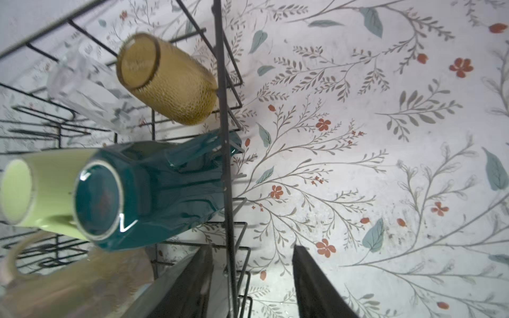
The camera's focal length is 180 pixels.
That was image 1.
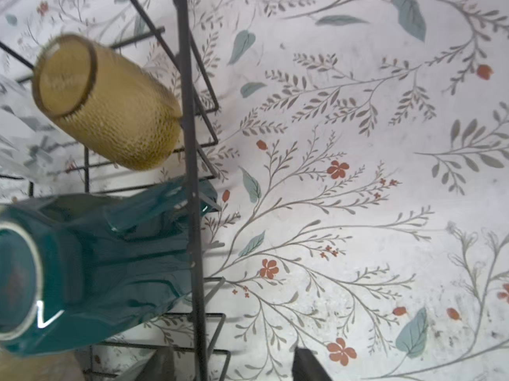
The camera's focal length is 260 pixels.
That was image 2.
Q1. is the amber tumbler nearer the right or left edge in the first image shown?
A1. left

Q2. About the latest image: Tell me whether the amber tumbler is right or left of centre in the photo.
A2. left

